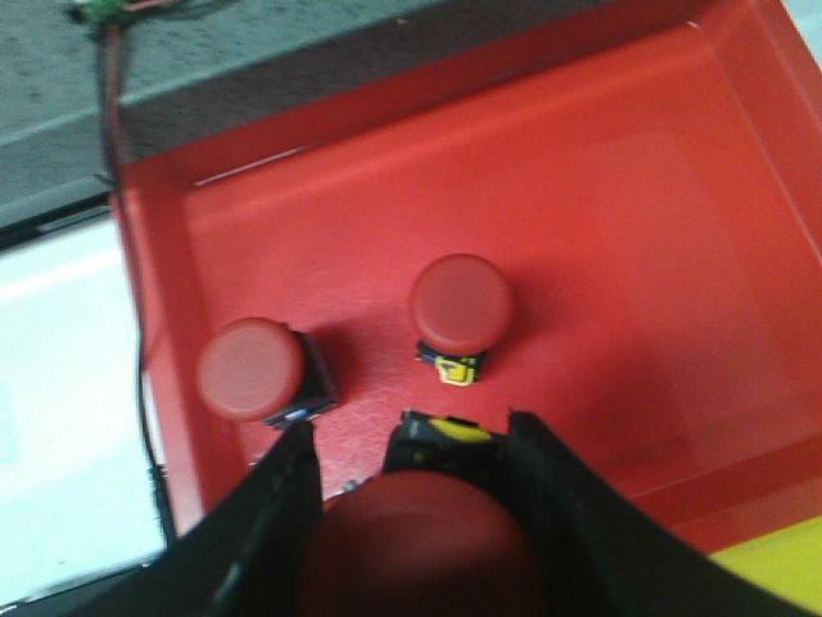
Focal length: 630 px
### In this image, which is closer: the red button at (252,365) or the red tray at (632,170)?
The red button.

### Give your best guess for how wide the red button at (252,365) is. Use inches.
~1.5 inches.

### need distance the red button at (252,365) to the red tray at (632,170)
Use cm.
~20.6 centimeters.

